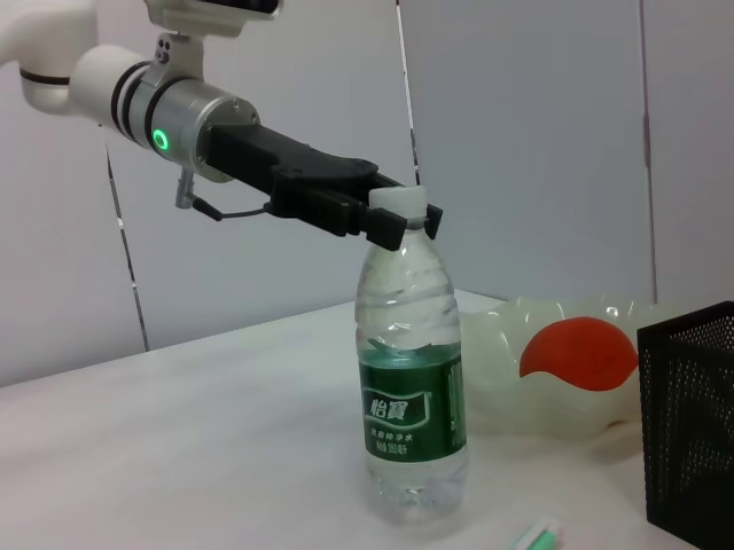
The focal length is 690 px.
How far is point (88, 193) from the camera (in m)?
0.844
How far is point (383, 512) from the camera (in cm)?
42.8
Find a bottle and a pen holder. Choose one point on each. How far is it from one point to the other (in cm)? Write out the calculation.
Bottle: pixel (408, 332), depth ≈ 37.5 cm
Pen holder: pixel (686, 352), depth ≈ 33.4 cm
Gap across the image ≈ 13.0 cm
Depth gap = 37.5 - 33.4 = 4.1 cm
Total distance = sqrt(gap across the image^2 + depth gap^2) = sqrt(13.0^2 + 4.1^2) = 13.6 cm
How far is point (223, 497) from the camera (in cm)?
47.4
